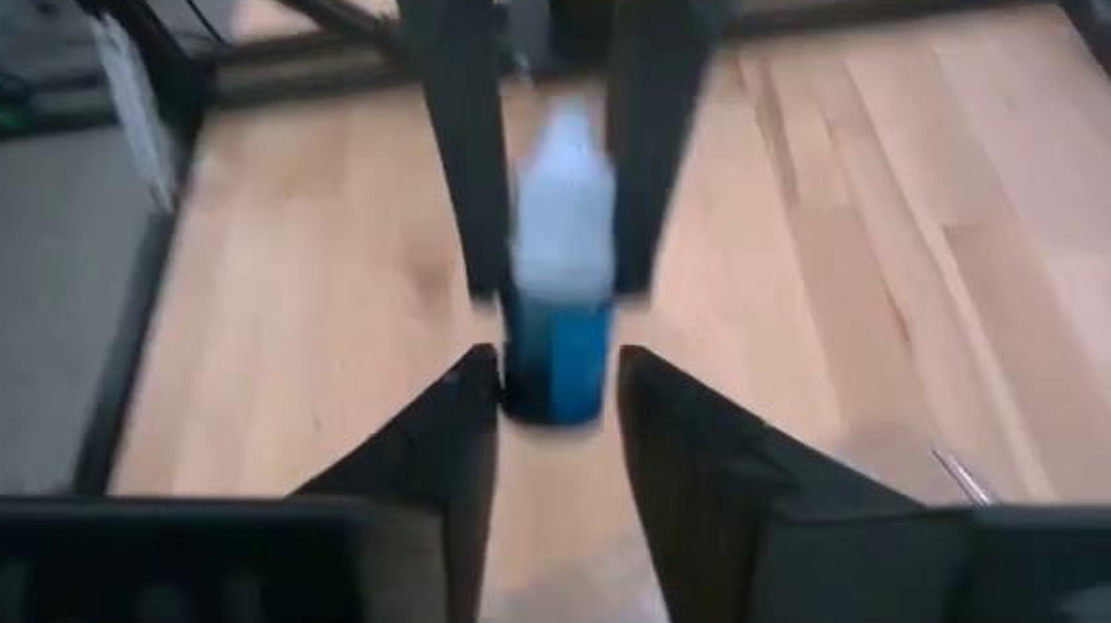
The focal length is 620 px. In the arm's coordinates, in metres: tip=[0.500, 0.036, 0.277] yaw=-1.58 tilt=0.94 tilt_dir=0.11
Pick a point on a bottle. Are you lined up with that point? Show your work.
Bottle: pixel (563, 248)
Where the gripper would land if lowered vertically: (554, 388)
Gap right in the picture ≈ 0.004 m
Gap up in the picture ≈ 0.007 m
Picture right, in the arm's axes = (cos(yaw), sin(yaw)) = (cos(-1.58), sin(-1.58)) = (-0.009, -1.000)
Picture up, in the arm's axes = (-sin(yaw), cos(yaw)) = (1.000, -0.009)
Move = gap right * picture right + gap up * picture up = 0.004 * (-0.009, -1.000) + 0.007 * (1.000, -0.009) = (0.007, -0.004) m
Goal = tip + move = (0.500, 0.036) + (0.007, -0.004) = (0.507, 0.032) m
Distance to move = sqrt(0.007^2 + (-0.004)^2) = 0.008 m
Lined up (within 0.02 m)? 0.008 < 0.02, so yes
